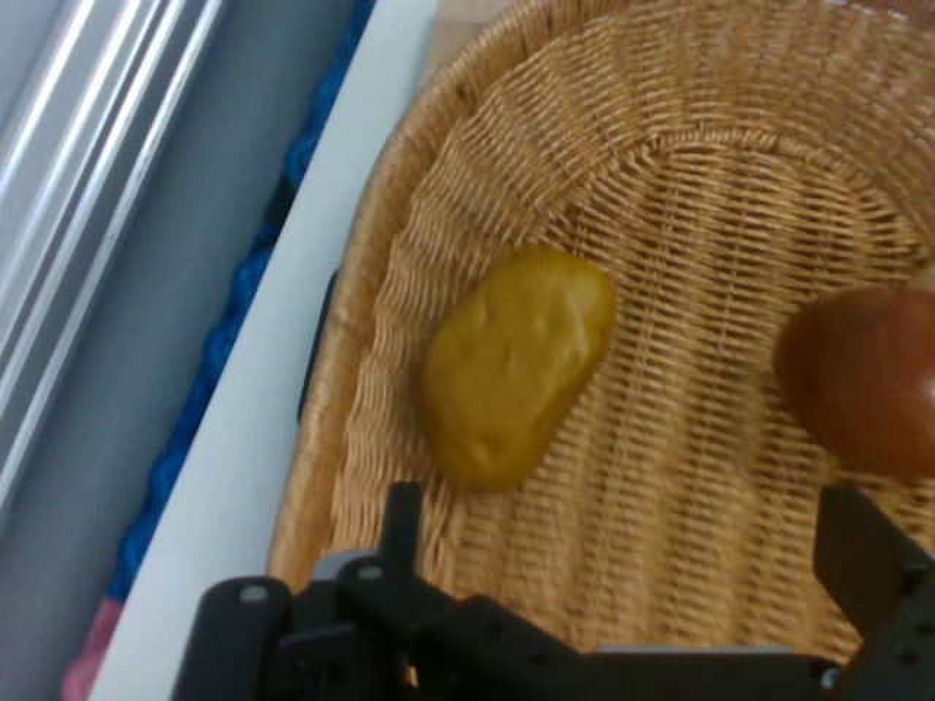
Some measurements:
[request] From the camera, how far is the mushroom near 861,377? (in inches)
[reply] 11.2
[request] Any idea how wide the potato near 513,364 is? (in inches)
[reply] 2.2
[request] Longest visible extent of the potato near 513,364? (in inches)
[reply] 3.6
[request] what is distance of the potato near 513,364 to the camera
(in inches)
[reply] 12.0
